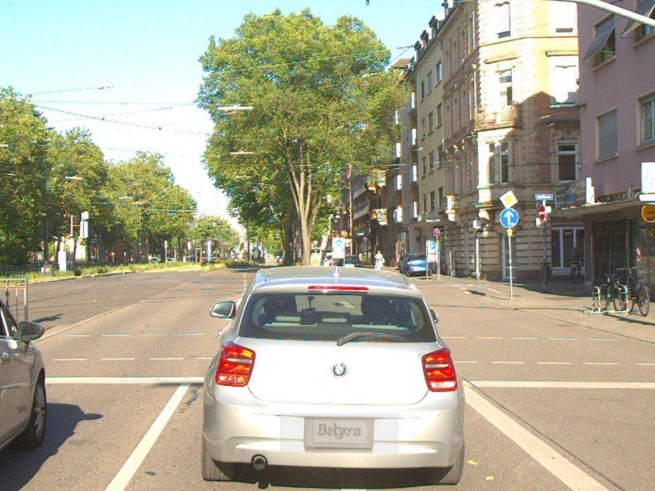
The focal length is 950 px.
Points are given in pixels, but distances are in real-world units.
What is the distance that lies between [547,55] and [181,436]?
4556cm

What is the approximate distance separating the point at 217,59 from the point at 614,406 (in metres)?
58.6

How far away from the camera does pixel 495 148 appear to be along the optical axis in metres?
50.5

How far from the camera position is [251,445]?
19.1ft

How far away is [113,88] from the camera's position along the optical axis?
24.4 metres

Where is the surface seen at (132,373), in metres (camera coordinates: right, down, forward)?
(-2.47, 1.54, 12.02)

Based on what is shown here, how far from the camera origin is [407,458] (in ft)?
19.1

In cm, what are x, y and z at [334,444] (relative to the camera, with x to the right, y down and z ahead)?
(5, 126, 636)

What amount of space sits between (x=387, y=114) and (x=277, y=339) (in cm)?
6809

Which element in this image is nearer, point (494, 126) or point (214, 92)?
point (494, 126)

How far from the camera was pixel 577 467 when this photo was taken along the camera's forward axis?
7.04m

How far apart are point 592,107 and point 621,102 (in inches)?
110

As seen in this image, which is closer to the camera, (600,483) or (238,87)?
(600,483)

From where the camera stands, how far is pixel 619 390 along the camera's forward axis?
11.0 metres

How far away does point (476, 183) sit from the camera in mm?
54769

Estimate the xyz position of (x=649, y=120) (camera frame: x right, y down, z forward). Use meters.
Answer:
(10.27, -3.79, 30.66)

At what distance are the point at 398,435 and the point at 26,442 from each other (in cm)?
315

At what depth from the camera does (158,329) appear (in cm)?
1885

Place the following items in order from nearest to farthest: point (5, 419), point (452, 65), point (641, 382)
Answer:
point (5, 419) → point (641, 382) → point (452, 65)

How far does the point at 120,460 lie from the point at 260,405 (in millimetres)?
1622

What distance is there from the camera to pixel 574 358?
14385 millimetres

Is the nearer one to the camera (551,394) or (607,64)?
(551,394)

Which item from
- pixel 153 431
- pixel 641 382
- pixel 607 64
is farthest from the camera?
pixel 607 64
